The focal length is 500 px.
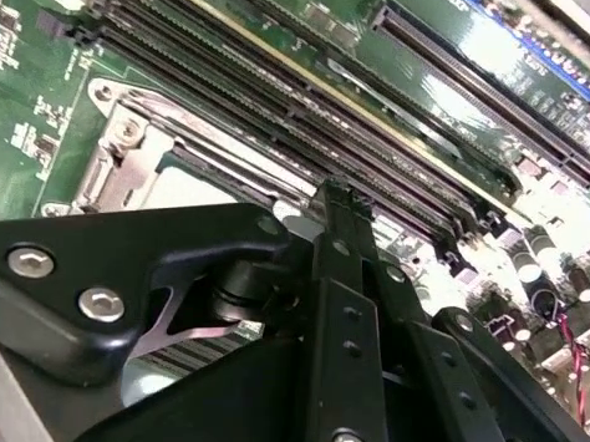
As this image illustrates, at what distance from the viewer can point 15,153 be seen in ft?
0.57

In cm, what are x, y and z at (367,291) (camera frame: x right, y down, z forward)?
(1.7, 1.7, 11.6)

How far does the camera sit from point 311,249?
0.395 feet

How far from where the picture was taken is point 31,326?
0.07 m

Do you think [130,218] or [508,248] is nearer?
[130,218]

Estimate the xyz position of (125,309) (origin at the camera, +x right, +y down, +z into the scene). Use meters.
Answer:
(-0.025, 0.013, 0.073)

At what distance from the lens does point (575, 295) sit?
19.3cm

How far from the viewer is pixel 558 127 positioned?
0.508 feet

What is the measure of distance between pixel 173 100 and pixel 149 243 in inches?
3.31

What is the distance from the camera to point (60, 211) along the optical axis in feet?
0.61

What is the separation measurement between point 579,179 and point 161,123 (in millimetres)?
136

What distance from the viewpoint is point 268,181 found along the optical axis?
0.566ft

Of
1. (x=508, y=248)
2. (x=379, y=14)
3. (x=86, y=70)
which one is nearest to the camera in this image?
(x=379, y=14)

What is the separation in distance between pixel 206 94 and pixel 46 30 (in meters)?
0.04

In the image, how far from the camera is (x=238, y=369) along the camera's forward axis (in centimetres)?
7.5

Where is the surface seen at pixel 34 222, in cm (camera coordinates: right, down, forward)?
(-4.2, 0.0, 8.0)

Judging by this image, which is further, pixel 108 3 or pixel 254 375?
pixel 108 3

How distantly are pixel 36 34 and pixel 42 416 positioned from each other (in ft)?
0.42

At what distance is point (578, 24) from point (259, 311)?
0.261ft

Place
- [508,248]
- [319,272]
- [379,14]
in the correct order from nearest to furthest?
[319,272]
[379,14]
[508,248]

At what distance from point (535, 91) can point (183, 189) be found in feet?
0.38

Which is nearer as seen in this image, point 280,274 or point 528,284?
point 280,274

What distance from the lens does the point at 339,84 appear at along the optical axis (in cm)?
12.9
